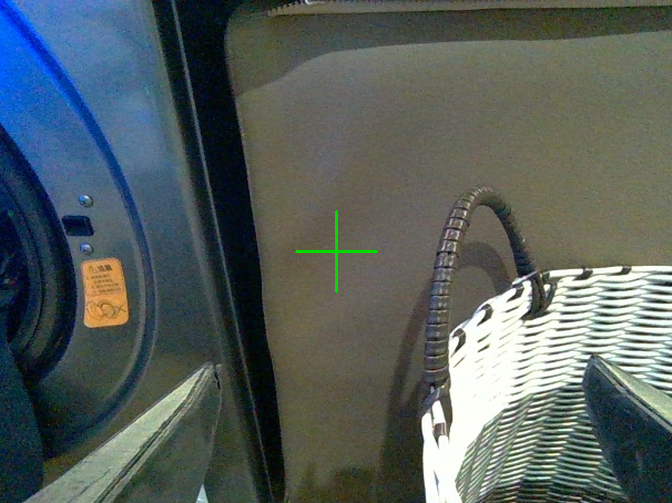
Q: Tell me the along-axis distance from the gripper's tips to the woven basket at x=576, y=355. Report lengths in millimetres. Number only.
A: 191
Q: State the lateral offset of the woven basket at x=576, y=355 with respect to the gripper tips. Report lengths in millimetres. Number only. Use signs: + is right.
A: 166
